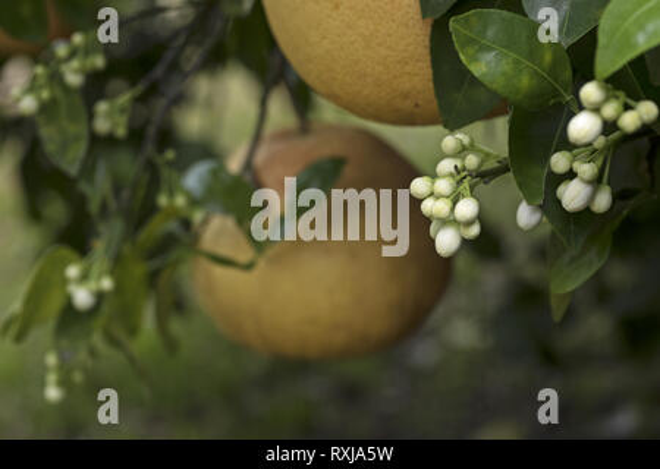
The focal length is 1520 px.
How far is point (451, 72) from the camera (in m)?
0.591
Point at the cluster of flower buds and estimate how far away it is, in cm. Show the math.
Position in the image: (452, 194)
Opposite edges: (443, 257), (459, 134)
Size in pixels = √((459 − 443)² + (257 − 134)²) = 124 px
Actual size ≈ 4.5 cm
Depth = focal length × actual size ÷ size in pixels = 1520 × 4.5 ÷ 124 = 55.2 cm
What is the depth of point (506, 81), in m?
0.538
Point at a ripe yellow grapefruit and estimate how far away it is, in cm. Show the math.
Position in the image: (317, 270)
Opposite edges: (238, 340), (414, 170)
Size in pixels = √((414 − 238)² + (340 − 170)²) = 245 px
Actual size ≈ 12.8 cm
Depth = focal length × actual size ÷ size in pixels = 1520 × 12.8 ÷ 245 = 79.4 cm
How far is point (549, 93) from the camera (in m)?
0.543
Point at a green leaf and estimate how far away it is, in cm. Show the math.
Position in the image: (512, 57)
Opposite edges: (452, 18), (571, 98)
Size in pixels = √((571 − 452)² + (98 − 18)²) = 143 px
Actual size ≈ 5.1 cm
Depth = focal length × actual size ÷ size in pixels = 1520 × 5.1 ÷ 143 = 54.2 cm
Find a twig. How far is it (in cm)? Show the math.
Position in the image: (264, 106)
Opposite edges: (245, 173), (279, 50)
Size in pixels = √((279 − 245)² + (173 − 50)²) = 128 px
Actual size ≈ 6.7 cm
Depth = focal length × actual size ÷ size in pixels = 1520 × 6.7 ÷ 128 = 79.6 cm
